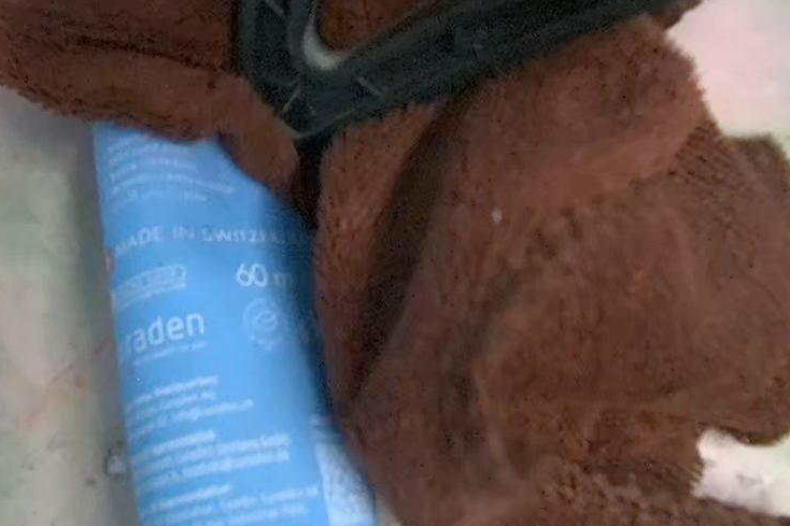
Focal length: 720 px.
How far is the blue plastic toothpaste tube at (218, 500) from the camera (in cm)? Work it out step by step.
Real span ≈ 2.7 cm
Edge pixels: (137, 511), (362, 481)
Span in pixels = √((362 - 137)² + (511 - 481)²) = 227 px
Depth = focal length · real span / span in pixels = 720 · 2.7 / 227 = 8.6 cm
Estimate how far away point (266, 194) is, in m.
0.096
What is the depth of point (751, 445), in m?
0.107
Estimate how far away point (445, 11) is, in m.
0.080
